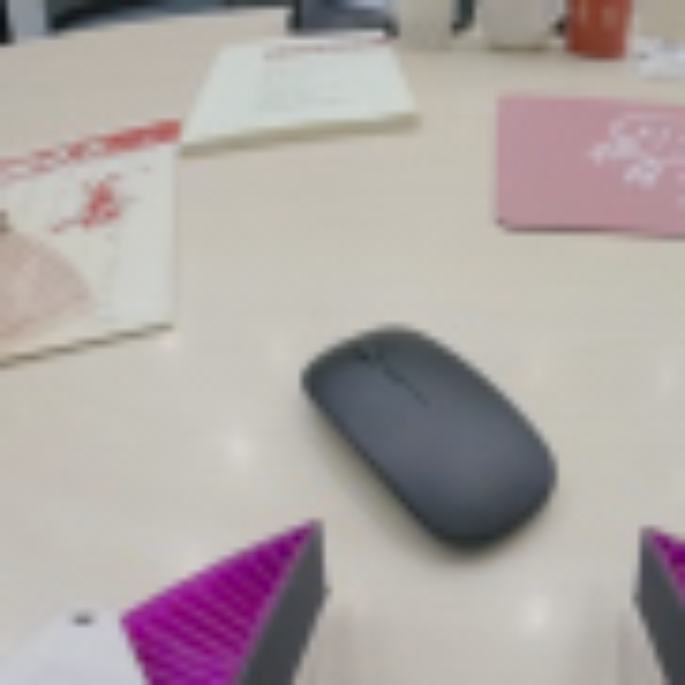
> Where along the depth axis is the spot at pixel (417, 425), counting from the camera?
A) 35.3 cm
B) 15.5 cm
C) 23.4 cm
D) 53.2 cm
C)
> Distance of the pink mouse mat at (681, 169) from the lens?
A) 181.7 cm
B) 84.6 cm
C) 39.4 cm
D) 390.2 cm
C)
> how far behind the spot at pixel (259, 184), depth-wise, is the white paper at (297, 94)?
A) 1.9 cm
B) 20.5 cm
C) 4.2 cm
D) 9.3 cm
D)
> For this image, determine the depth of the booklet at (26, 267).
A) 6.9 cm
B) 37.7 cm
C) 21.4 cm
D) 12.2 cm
B)
